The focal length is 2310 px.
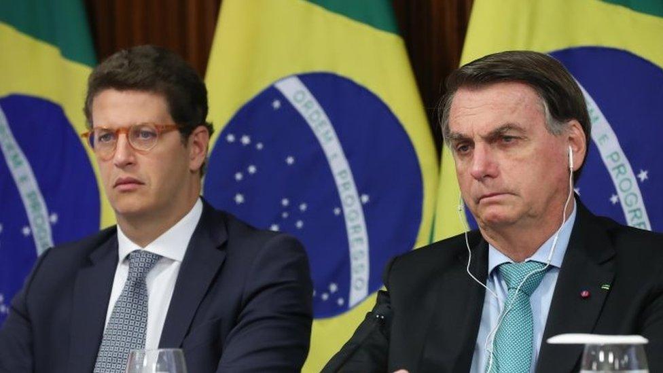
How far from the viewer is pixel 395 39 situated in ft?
24.4

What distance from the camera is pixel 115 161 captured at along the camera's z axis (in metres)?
6.06

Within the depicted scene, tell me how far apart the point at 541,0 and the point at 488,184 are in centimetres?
239

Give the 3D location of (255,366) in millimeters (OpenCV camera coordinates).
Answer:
(-179, 426, 5461)

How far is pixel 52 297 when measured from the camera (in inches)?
246

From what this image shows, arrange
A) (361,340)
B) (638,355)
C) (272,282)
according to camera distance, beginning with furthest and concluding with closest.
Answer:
(272,282)
(361,340)
(638,355)

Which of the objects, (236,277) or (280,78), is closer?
(236,277)

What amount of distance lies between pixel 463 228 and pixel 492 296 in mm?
1976

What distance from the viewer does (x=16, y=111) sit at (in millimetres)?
8414

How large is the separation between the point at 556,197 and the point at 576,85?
0.80ft

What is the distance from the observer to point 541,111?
475 cm

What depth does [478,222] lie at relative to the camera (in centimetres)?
486

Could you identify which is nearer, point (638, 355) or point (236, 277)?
point (638, 355)

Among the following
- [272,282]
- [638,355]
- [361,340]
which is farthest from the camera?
[272,282]

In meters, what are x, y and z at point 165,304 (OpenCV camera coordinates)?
(-0.43, 0.30, 5.97)

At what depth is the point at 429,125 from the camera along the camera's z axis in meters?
7.52

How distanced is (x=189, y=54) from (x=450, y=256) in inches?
126

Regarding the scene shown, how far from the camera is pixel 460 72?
4969mm

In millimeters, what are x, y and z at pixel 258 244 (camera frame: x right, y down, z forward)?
(-191, 151, 6031)

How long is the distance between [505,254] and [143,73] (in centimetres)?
163

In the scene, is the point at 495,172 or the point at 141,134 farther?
the point at 141,134

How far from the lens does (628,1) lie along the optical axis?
6.86 metres

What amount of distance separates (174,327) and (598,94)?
165cm
